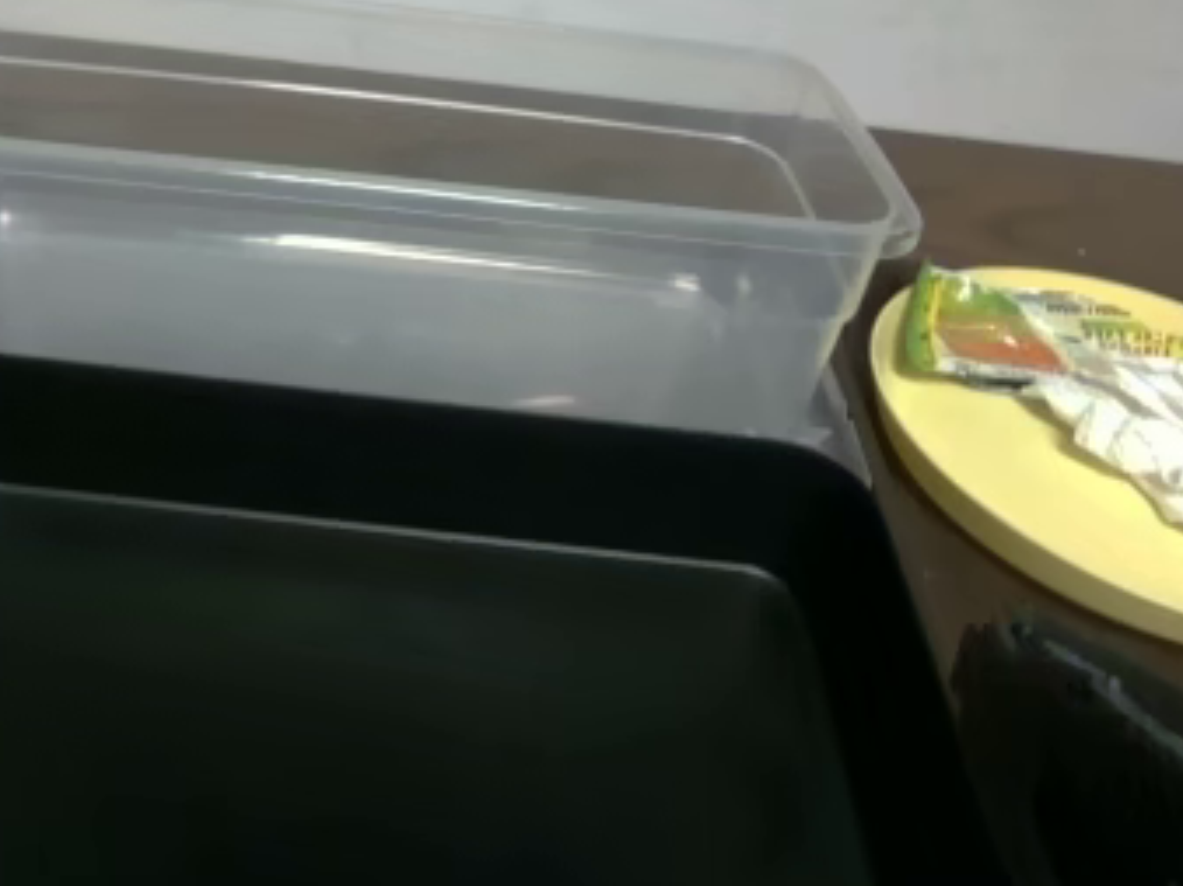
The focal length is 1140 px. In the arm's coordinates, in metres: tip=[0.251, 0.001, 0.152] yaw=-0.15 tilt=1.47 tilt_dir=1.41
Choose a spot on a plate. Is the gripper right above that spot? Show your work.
Plate: at (1048, 506)
Where the gripper would land: below the picture
Gap right in the picture ≈ 0.211 m
Gap up in the picture ≈ 0.209 m
Picture right, in the arm's axes = (cos(yaw), sin(yaw)) = (cos(-0.15), sin(-0.15)) = (0.989, -0.149)
Picture up, in the arm's axes = (-sin(yaw), cos(yaw)) = (0.149, 0.989)
Move = gap right · picture right + gap up · picture up = 0.211 · (0.989, -0.149) + 0.209 · (0.149, 0.989) = (0.240, 0.175) m
New position = tip + move = (0.251, 0.001) + (0.240, 0.175) = (0.491, 0.176) m
Distance to move = √(0.240² + 0.175²) = 0.297 m
Lined up (within 0.02 m)? 0.297 ≥ 0.02, so no
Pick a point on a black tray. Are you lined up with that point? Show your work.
Black tray: at (456, 646)
Where the gripper would land: below the picture
Gap right in the picture ≈ 0.021 m
Gap up in the picture ≈ 0.138 m
Picture right, in the arm's axes = (cos(yaw), sin(yaw)) = (cos(-0.15), sin(-0.15)) = (0.989, -0.149)
Picture up, in the arm's axes = (-sin(yaw), cos(yaw)) = (0.149, 0.989)
Move = gap right · picture right + gap up · picture up = 0.021 · (0.989, -0.149) + 0.138 · (0.149, 0.989) = (0.041, 0.133) m
New position = tip + move = (0.251, 0.001) + (0.041, 0.133) = (0.292, 0.134) m
Distance to move = √(0.041² + 0.133²) = 0.139 m
Lined up (within 0.02 m)? 0.139 ≥ 0.02, so no
